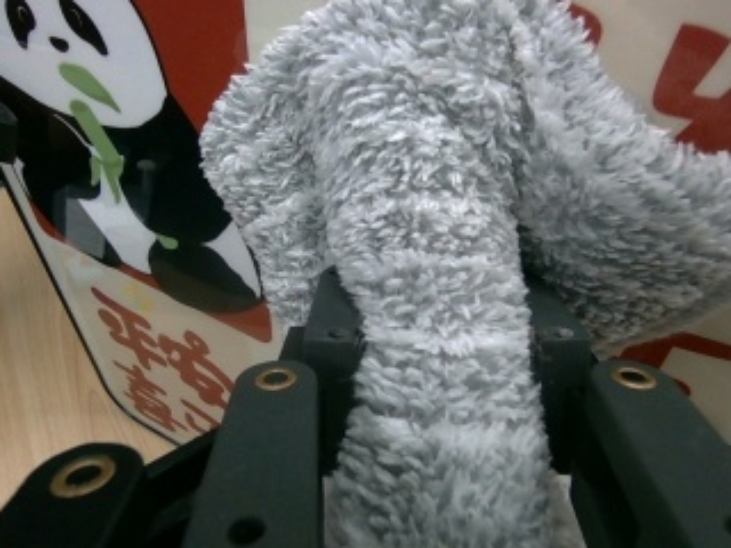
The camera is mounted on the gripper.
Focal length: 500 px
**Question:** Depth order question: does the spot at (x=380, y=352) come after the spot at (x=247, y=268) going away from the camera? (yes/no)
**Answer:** no

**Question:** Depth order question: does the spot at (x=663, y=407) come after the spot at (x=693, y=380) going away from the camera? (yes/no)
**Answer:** no

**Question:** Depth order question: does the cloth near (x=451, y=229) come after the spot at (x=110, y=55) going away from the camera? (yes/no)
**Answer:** no

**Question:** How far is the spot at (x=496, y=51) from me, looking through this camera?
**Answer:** 80 mm

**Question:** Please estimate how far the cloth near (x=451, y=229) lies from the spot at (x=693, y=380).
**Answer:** 75 mm

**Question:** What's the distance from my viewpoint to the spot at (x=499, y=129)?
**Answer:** 82 mm

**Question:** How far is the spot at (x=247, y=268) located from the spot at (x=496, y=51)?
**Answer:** 125 mm

